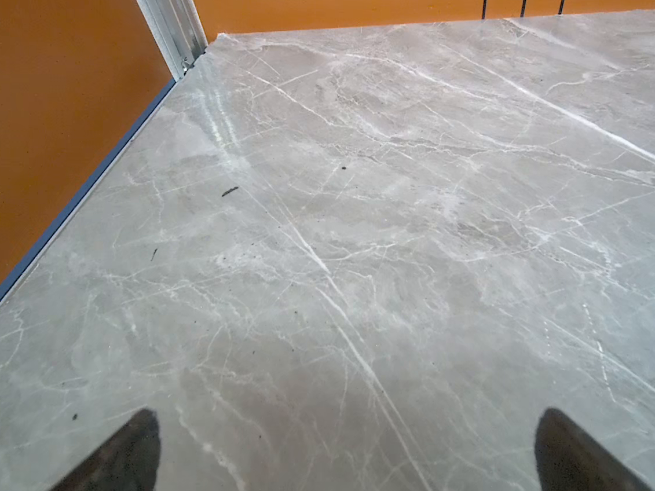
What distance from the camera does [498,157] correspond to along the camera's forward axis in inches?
9.43

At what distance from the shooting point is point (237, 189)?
10.57 inches

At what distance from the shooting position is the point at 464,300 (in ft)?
0.62

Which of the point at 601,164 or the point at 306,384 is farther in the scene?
the point at 601,164

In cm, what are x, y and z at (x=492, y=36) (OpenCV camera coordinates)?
(15.0, -17.7, 33.2)

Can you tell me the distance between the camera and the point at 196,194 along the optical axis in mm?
271

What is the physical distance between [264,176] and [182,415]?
0.15 m

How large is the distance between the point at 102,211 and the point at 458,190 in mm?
240

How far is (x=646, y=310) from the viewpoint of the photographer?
0.17m

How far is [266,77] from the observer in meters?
0.35

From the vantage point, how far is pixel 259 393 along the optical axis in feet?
0.60

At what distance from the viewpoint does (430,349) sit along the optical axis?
179 millimetres

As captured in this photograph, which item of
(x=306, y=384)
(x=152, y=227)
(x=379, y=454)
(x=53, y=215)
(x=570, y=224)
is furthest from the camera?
(x=53, y=215)

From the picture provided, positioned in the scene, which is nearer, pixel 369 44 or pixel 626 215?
pixel 626 215

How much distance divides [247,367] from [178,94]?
0.27 m

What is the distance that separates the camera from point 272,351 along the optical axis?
7.61 inches

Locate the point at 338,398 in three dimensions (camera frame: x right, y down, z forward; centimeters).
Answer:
(0.5, 6.1, 17.5)

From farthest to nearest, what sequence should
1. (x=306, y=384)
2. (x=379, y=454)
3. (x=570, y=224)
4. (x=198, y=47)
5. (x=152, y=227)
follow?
(x=198, y=47) > (x=152, y=227) > (x=570, y=224) > (x=306, y=384) > (x=379, y=454)

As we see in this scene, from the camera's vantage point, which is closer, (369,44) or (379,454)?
(379,454)

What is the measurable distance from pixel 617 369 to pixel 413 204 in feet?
0.40

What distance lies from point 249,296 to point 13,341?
130mm

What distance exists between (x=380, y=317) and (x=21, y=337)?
194 millimetres

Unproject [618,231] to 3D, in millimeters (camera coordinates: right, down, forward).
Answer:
(152, -7, 194)
